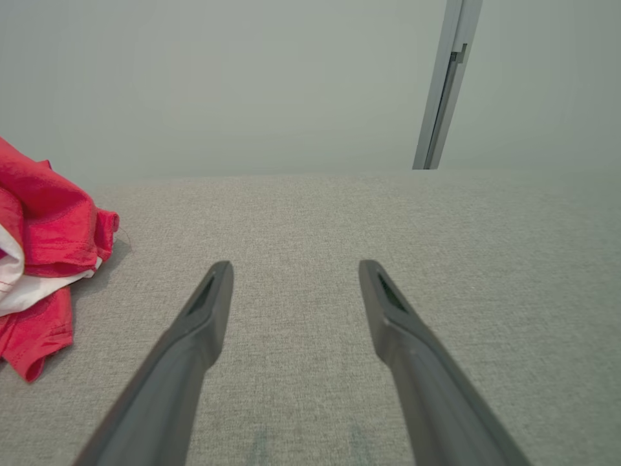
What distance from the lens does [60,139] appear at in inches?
25.20

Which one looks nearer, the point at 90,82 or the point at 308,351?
the point at 308,351

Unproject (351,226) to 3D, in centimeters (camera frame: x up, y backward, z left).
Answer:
(0.6, -30.1, -3.9)

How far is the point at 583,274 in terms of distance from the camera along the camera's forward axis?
247mm

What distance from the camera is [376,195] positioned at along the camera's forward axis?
0.363m

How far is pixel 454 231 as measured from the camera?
0.294 m

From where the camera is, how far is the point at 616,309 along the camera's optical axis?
0.218 metres

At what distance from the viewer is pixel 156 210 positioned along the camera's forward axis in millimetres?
332

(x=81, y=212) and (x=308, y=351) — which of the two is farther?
(x=81, y=212)

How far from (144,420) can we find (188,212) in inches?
11.53

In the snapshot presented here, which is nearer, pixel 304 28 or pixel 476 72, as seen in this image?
pixel 304 28

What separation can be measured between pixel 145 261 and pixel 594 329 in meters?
0.333

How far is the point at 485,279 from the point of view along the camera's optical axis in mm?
239

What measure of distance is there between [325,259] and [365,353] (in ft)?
0.296

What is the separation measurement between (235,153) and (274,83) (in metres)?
0.164

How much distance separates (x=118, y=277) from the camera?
0.794 ft

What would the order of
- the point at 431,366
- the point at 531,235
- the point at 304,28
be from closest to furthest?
the point at 431,366 → the point at 531,235 → the point at 304,28

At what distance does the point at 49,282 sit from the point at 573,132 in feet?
3.253

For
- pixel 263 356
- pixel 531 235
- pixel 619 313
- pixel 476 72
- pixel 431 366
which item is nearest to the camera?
pixel 431 366

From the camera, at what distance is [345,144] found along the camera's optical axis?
2.320ft

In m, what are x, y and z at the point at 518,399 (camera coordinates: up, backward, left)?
(-0.091, -0.167, -0.114)

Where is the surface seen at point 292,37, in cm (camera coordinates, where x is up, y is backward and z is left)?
(35.8, -58.7, 3.3)

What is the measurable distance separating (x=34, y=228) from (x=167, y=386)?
23.8cm
